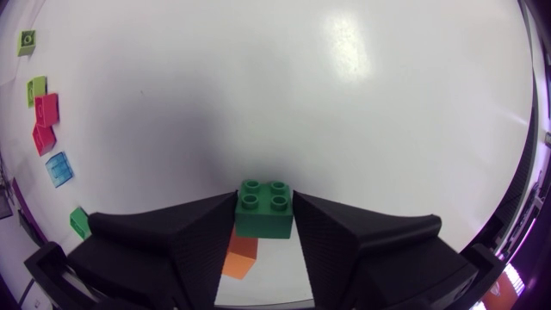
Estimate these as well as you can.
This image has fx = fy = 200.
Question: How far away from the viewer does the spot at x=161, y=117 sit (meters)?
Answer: 0.114

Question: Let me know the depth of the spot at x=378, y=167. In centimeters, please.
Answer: 12.3

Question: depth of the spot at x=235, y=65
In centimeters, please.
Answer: 10.3

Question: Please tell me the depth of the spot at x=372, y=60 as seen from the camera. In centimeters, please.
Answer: 9.9

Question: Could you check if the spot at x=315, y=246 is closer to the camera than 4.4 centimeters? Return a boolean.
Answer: false

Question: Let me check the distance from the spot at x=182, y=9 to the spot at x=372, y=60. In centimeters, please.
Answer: 12.0

